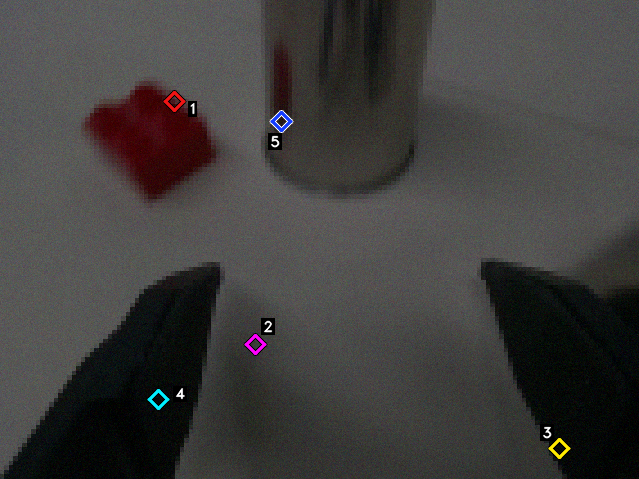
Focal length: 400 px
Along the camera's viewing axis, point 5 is 5.8 in out.
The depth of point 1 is 6.1 in.
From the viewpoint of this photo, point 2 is 4.5 in away.
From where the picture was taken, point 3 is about 2.8 in away.
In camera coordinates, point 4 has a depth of 2.5 in.
